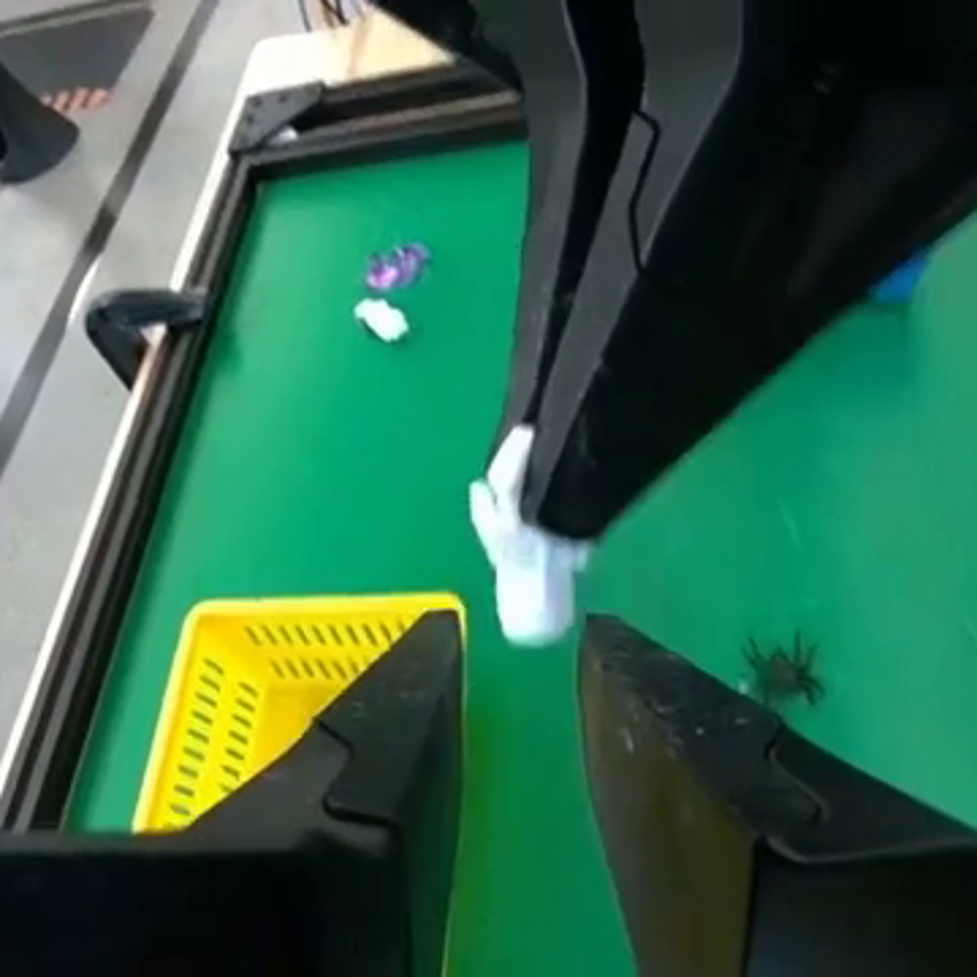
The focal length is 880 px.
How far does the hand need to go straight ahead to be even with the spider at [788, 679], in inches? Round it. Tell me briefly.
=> The spider at [788, 679] is 7 in ahead.
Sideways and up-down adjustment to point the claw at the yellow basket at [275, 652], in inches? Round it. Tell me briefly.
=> Needs 3 in left and 5 in down to point at the yellow basket at [275, 652].
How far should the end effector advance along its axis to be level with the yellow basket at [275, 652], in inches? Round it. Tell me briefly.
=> Looks like 9 in.
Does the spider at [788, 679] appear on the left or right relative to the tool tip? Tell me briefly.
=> Right.
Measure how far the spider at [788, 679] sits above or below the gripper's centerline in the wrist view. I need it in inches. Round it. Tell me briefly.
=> Offset is 5 in down.
